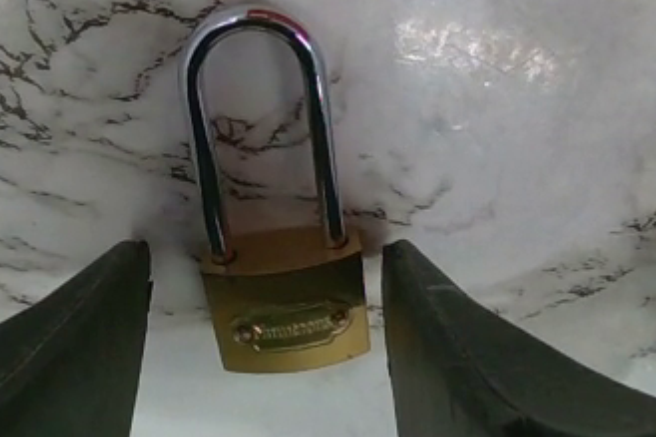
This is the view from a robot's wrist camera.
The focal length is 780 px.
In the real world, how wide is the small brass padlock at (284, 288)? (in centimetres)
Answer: Approximately 2.4 cm.
